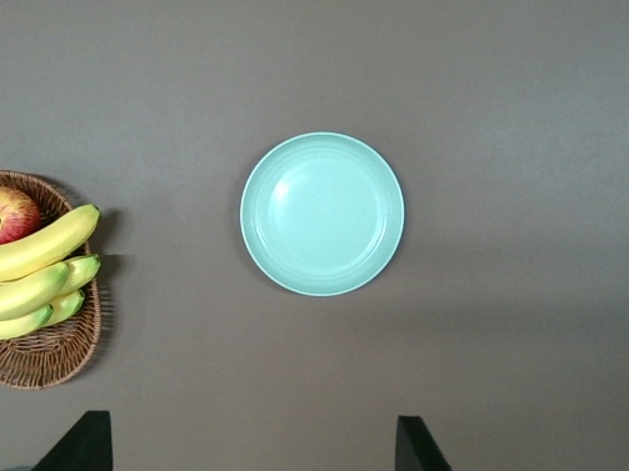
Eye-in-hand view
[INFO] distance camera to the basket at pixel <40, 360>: 637 mm
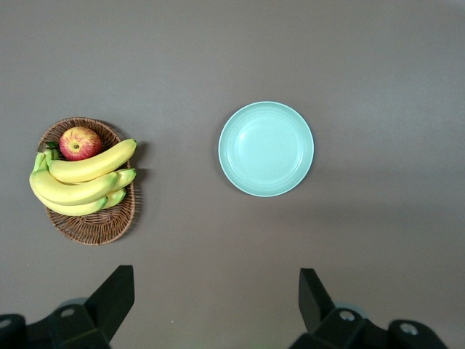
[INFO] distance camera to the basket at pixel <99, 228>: 638 mm
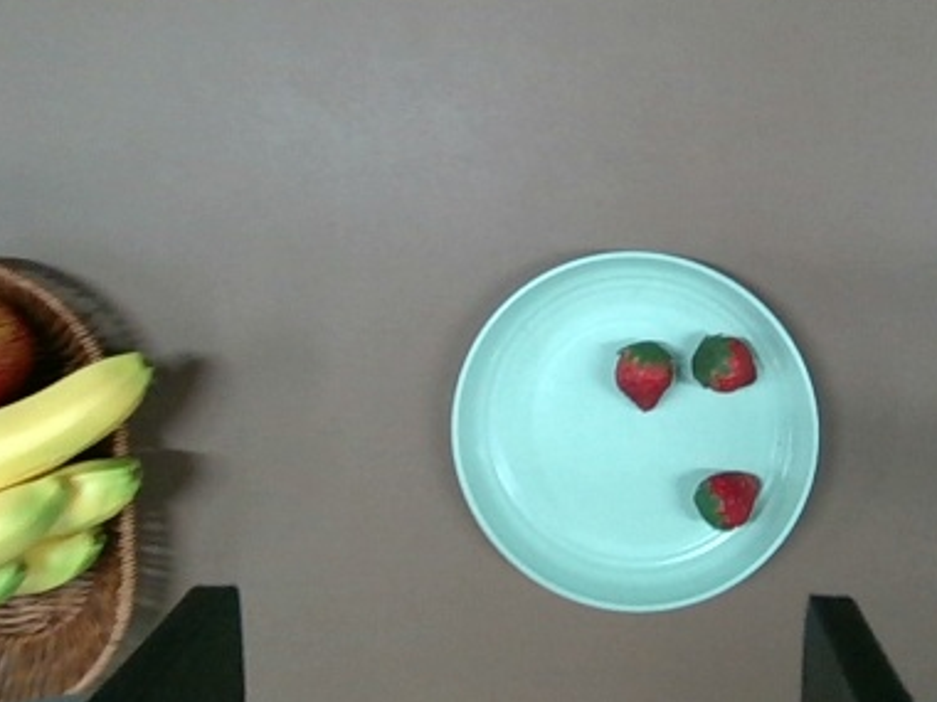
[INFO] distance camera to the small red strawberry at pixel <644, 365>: 508 mm
